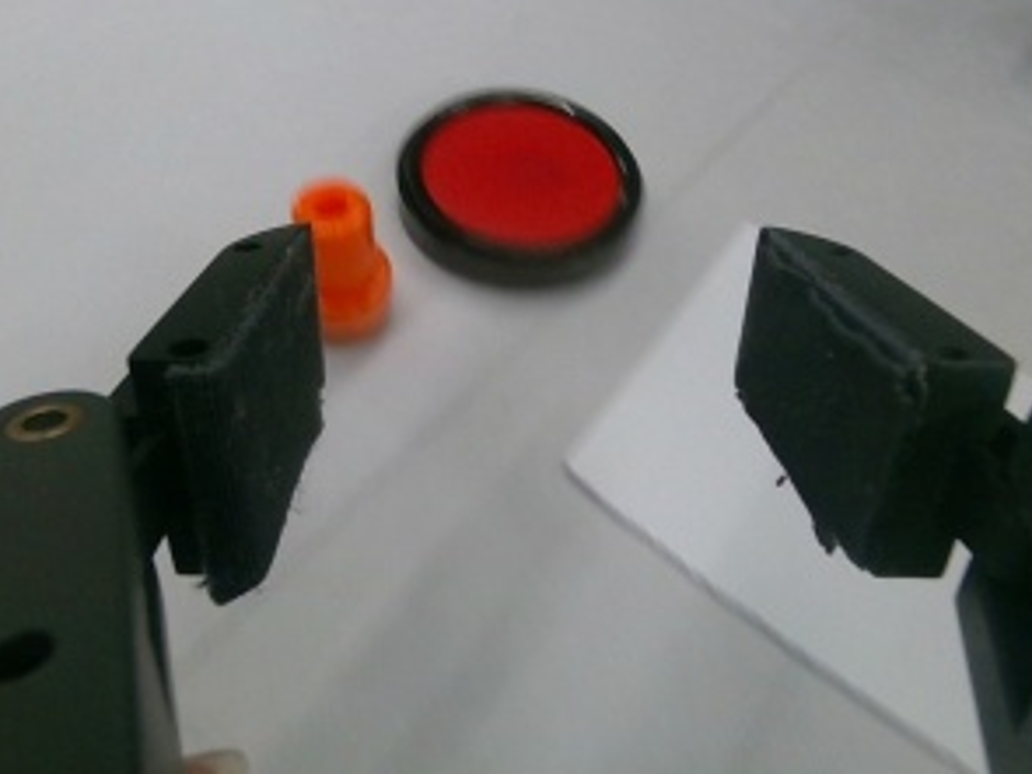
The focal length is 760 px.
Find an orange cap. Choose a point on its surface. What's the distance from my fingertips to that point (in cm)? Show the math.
Where the fingertips would meet: pixel (516, 321), depth ~ 10.8 cm
Orange cap: pixel (330, 208), depth ~ 16.9 cm
Forward = object depth - fingertip depth = 16.9 - 10.8 = 6.1 cm
Right of the fingertips ~ -3.9 cm
Down from the fingertips ~ -2.8 cm
Distance = sqrt(forward**2 + right**2 + down**2) = sqrt(6.1**2 + (-3.9)**2 + (-2.8)**2) = 7.8 cm
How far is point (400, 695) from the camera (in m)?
0.144
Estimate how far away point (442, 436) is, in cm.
17.6
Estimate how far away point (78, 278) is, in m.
0.192
